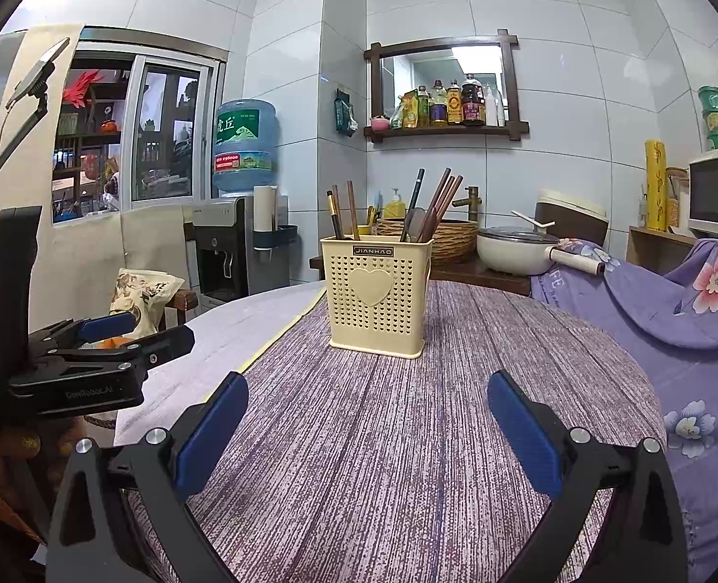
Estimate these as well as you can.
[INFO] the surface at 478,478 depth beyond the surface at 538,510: 2 inches.
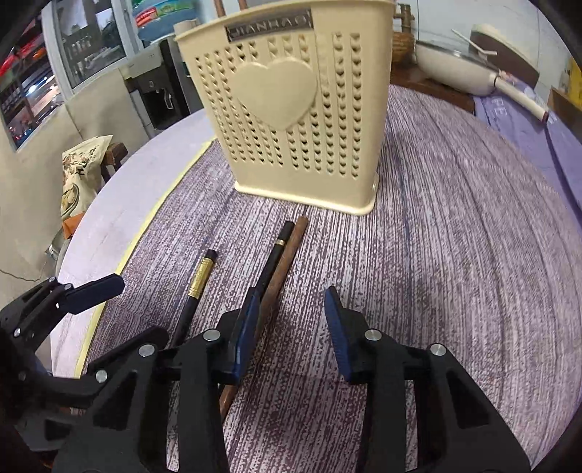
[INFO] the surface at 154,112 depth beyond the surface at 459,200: 25 inches.
